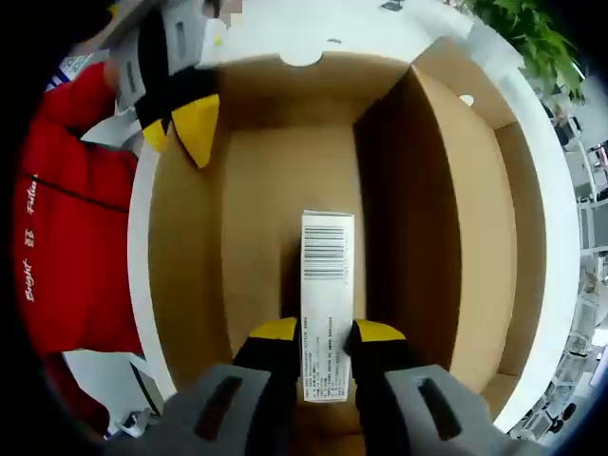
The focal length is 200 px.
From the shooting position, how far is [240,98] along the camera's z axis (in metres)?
0.13

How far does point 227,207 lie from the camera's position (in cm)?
16.5

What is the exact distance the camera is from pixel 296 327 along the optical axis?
0.10 meters

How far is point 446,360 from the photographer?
0.08 m

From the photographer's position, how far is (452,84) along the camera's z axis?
0.10m

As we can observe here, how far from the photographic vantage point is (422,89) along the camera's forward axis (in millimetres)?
91

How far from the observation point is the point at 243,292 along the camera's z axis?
0.521 feet

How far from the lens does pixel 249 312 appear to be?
157 millimetres

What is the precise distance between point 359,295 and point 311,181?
108 mm

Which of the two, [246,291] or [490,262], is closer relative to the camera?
[490,262]

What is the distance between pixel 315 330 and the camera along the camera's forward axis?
0.10 m

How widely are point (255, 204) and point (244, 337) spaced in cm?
12.2

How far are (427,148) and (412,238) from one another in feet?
0.20

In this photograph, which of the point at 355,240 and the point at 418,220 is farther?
the point at 355,240

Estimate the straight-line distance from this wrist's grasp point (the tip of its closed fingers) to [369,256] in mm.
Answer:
61

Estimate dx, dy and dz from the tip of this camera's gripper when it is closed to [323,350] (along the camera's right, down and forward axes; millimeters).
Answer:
(-9, 11, -30)

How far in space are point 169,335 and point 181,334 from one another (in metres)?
0.01

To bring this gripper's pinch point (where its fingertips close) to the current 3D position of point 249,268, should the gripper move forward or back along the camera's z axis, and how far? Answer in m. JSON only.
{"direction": "forward", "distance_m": 0.034}

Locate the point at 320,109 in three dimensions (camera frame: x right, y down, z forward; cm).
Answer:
(0.1, -10.6, 15.1)

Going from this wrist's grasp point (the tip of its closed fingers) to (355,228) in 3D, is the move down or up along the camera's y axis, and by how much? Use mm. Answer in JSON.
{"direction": "up", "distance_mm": 58}

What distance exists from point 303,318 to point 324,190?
0.361 feet

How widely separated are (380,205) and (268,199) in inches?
3.88

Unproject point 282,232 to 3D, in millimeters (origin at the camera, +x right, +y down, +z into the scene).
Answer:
(-31, 1, 166)

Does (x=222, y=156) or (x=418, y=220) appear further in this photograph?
(x=222, y=156)

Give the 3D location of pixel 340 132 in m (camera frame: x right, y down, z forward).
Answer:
(0.020, -0.097, 0.178)
